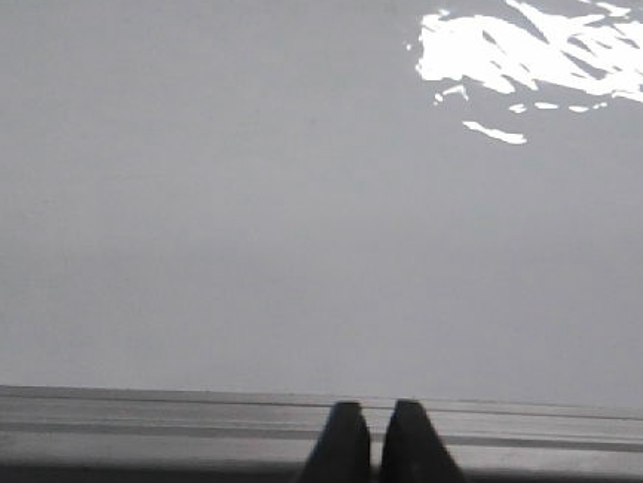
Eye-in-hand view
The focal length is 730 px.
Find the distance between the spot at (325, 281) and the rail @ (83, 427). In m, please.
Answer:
approx. 0.068 meters
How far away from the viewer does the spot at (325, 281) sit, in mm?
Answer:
approx. 197 millimeters
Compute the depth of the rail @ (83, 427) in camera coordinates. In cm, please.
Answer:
approx. 18.0 centimeters
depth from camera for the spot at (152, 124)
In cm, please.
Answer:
approx. 20.8 centimeters
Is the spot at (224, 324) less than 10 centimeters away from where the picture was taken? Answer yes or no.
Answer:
no
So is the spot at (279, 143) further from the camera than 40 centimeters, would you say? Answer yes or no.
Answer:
no
